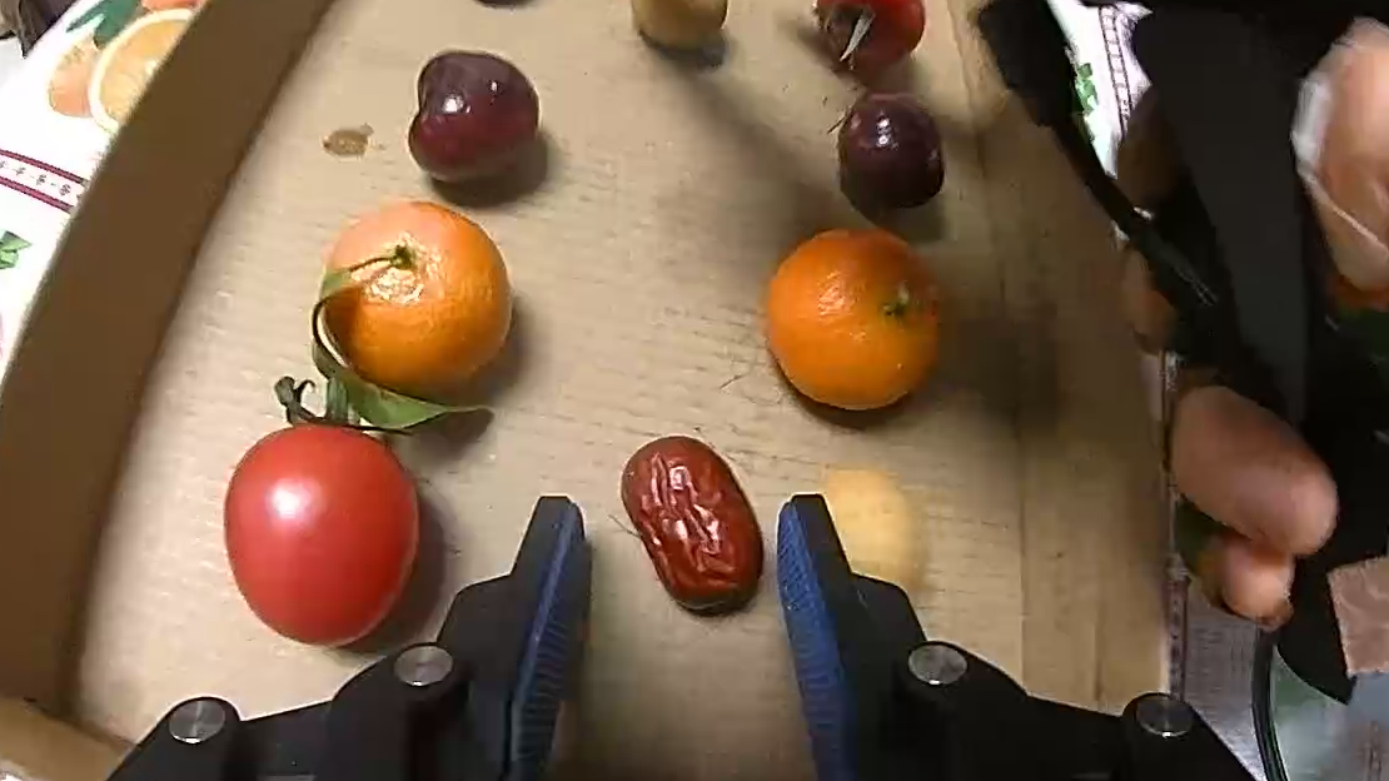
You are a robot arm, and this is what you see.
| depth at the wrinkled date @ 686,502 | 12.7cm |
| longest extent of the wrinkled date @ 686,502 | 3.2cm |
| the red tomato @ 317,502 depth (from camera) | 10.0cm |
